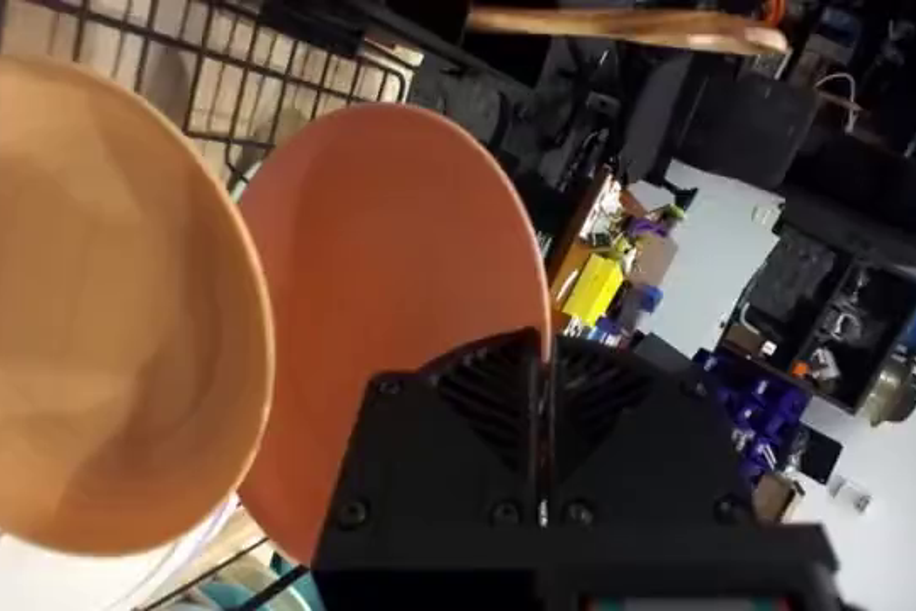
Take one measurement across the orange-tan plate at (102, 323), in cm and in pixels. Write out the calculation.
Physical size ≈ 16.1 cm
Opposite edges: (129, 92), (129, 554)
Size in pixels = 554 - 92 = 462 px
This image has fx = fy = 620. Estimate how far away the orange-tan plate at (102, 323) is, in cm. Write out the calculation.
Distance = focal length · physical size / size in pixels = 620 · 16.1 / 462 = 21.6 cm
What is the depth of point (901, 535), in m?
4.399
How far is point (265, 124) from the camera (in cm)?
37.3
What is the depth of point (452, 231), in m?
0.208
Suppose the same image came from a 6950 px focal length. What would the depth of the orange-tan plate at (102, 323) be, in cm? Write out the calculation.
Distance = focal length · physical size / size in pixels = 6950 · 16.1 / 462 = 242.2 cm
